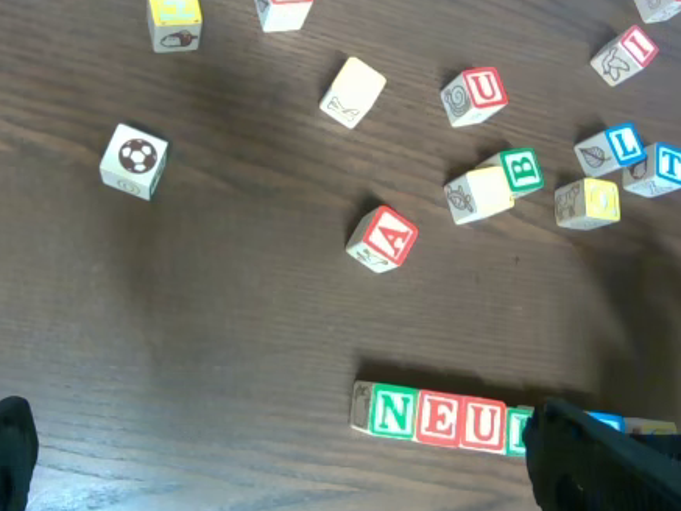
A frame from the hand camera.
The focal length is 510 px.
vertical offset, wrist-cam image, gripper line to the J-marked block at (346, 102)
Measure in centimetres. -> up by 1.1 centimetres
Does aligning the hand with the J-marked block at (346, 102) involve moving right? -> yes
